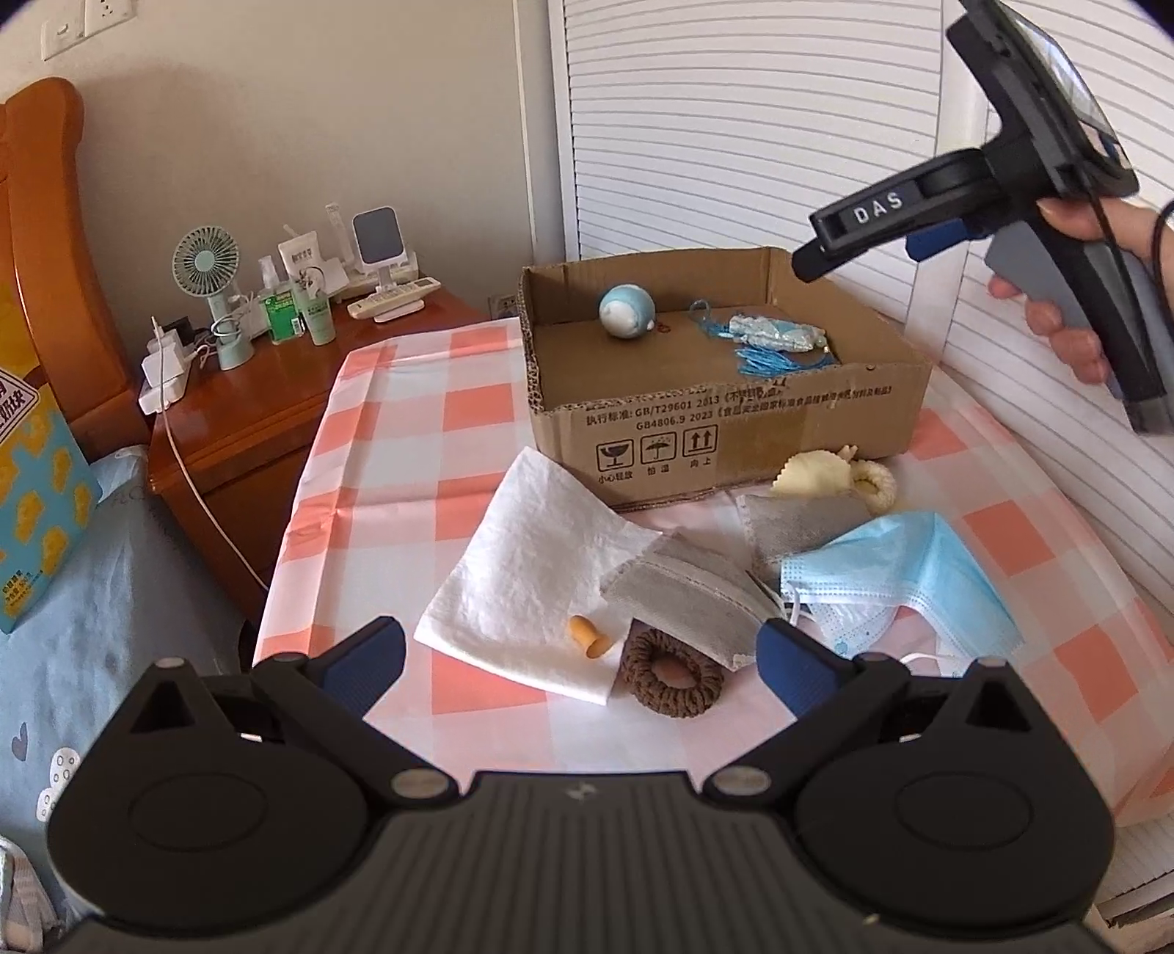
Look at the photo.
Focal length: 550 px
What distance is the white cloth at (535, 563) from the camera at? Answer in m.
0.270 m from the camera.
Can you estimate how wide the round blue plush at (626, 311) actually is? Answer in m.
Best guess: 0.047 m.
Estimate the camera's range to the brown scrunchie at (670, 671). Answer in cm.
Close to 24.2 cm.
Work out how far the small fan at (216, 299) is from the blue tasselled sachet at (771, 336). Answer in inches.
Roughly 27.6 in.
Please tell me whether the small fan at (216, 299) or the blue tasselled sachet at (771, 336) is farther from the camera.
The small fan, it's more distant.
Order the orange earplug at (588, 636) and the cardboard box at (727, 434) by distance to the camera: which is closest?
The orange earplug.
